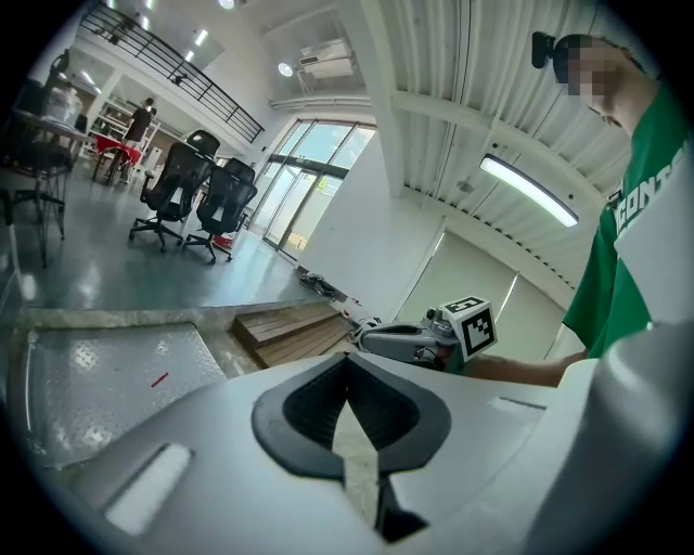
The camera sees the point at (300, 141) at a depth of fourteen feet.
Out of the point at (234, 229) and the point at (457, 298), closest to the camera is the point at (234, 229).
Of the two, the point at (268, 229) and the point at (355, 312), the one nearest the camera is the point at (355, 312).
A straight line from the point at (300, 141) to the point at (268, 229) would be ten feet long.
Along the camera's viewing axis, the point at (408, 295) is nine feet out.
The point at (394, 205) sits ten feet from the camera.
distance from the point at (394, 205) to the point at (457, 298) is roughly seven feet
